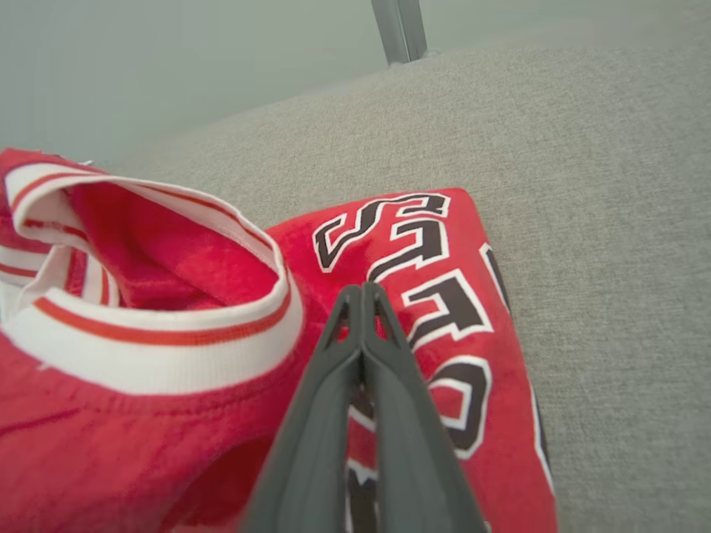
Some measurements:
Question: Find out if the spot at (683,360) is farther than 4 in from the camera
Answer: yes

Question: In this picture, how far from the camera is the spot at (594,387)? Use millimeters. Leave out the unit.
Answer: 125

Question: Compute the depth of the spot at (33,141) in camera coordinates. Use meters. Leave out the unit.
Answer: 0.757

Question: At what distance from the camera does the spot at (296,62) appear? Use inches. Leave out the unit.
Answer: 23.8

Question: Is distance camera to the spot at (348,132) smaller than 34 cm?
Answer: yes

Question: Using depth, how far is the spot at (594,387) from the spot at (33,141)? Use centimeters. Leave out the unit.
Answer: 105.5

